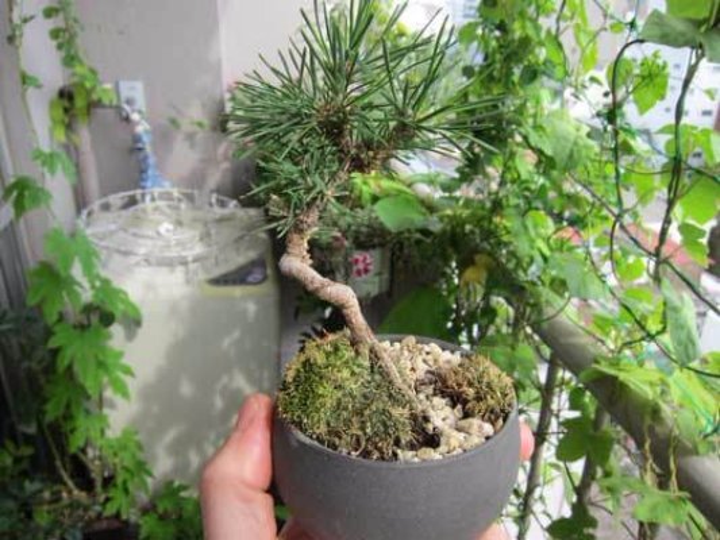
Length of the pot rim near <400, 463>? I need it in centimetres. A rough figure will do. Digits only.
8
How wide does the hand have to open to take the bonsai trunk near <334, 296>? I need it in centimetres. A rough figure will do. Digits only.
1
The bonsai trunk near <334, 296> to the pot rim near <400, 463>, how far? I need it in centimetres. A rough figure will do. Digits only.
7
